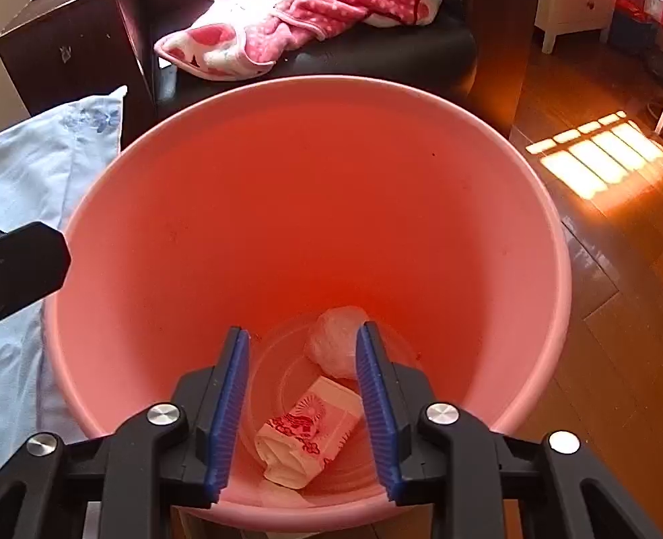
A string stretched from the round pink plastic bucket at (300, 203) to the surface at (557, 35) would measure 1.611 m.
With the surface at (54, 3) set to zero depth, the surface at (557, 35) sits at 0.884 m.
Of the surface at (520, 112) and the round pink plastic bucket at (300, 203), the lower depth value goes to the round pink plastic bucket at (300, 203).
The depth of the surface at (504, 71) is 0.722 m.
Of the pair the surface at (200, 395) and the surface at (214, 137), the one farther out is the surface at (214, 137).
The photo places the surface at (229, 7) at a depth of 0.607 m.
A straight line from the surface at (520, 112) to the surface at (229, 7) would be 0.817 m long.
